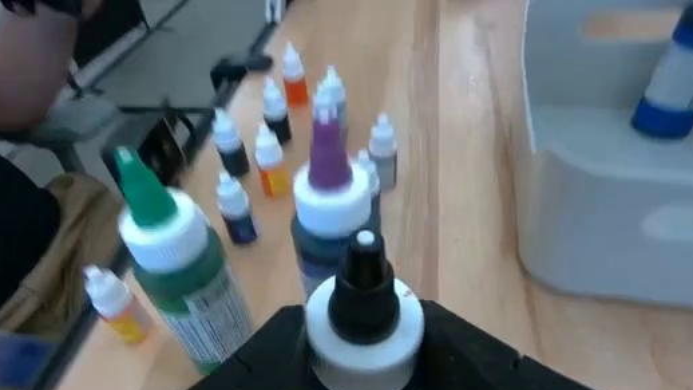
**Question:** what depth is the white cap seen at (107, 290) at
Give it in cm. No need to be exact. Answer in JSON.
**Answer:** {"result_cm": 20}

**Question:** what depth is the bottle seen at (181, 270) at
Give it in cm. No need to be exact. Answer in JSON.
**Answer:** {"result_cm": 15}

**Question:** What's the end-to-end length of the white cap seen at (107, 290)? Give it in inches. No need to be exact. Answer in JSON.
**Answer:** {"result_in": 1}

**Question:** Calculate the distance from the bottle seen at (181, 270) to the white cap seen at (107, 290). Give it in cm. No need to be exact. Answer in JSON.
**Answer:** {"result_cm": 7}

